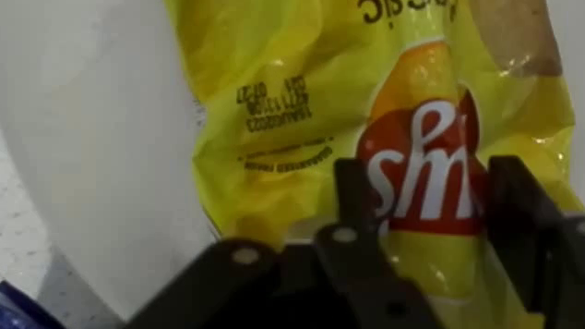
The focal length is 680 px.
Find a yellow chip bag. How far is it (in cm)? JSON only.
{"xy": [284, 17], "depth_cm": 15.1}
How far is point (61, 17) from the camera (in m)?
0.195
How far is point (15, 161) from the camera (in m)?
0.211
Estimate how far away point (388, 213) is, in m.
0.153
